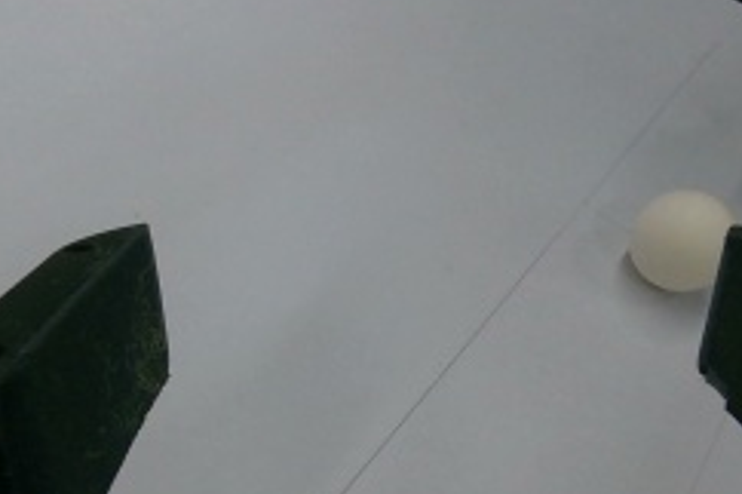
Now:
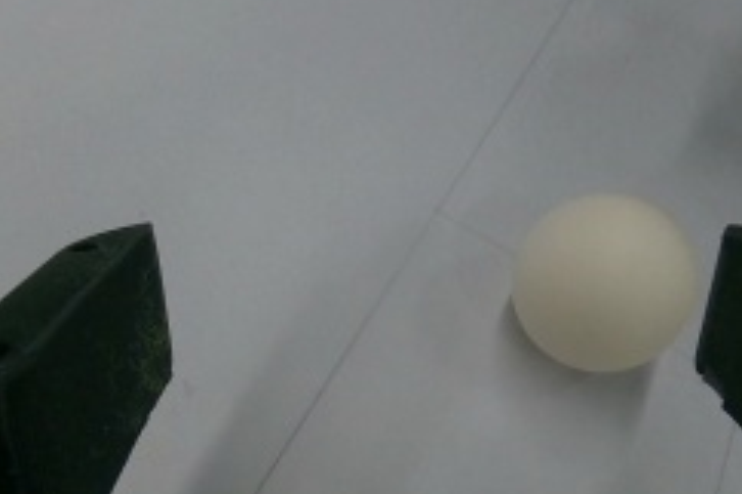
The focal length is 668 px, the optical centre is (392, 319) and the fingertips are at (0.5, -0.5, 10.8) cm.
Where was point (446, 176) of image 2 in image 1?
[589, 186]
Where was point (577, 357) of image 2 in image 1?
[667, 278]
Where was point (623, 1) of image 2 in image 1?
[705, 101]
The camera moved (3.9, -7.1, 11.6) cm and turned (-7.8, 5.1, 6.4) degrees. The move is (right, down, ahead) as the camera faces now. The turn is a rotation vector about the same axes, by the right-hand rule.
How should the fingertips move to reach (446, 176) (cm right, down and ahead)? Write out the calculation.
In image 1: (589, 186)
Lens distortion: small
Without the rotation = (589, 186) rotated by (7.8, -5.1, -6.4) degrees = (511, 74)
Parallax in y = 74 - 176 = -102 px
Pixels from centre = 74 - 319 = -245 px
Depth = (focal length × move down - pixels from centre × move ahead) / parallax = (668 × (-7.1) - (-245) × 11.6) / (-102) = (-4742.8 - (-2842)) / (-102) = -1900.8 / (-102) = 18.6 cm
Right of the camera = (x - centre x) × depth / focal length = (446 - 392) × 18.6 / 668 = 1.5 cm
Down from the camera = (y - centre y) × depth / focal length = (176 - 319) × 18.6 / 668 = -4.0 cm
From the fingertips = (right, down, depth) - fingertips = (1.5, -4.0, 18.6) - (0.5, -0.5, 10.8) = (1.0, -3.5, 7.8) cm
Would the fingertips close on that exact spot? no
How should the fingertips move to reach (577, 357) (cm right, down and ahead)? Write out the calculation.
In image 1: (667, 278)
Lens distortion: small
Without the rotation = (667, 278) rotated by (7.8, -5.1, -6.4) degrees = (593, 161)
Parallax in y = 161 - 357 = -196 px
Pixels from centre = 161 - 319 = -158 px
Depth = (focal length × move down - pixels from centre × move ahead) / parallax = (668 × (-7.1) - (-158) × 11.6) / (-196) = (-4742.8 - (-1832.8)) / (-196) = -2910 / (-196) = 14.8 cm
Right of the camera = (x - centre x) × depth / focal length = (577 - 392) × 14.8 / 668 = 4.1 cm
Down from the camera = (y - centre y) × depth / focal length = (357 - 319) × 14.8 / 668 = 0.8 cm
From the fingertips = (right, down, depth) - fingertips = (4.1, 0.8, 14.8) - (0.5, -0.5, 10.8) = (3.6, 1.3, 4.0) cm
Would the fingertips close on that exact spot? no
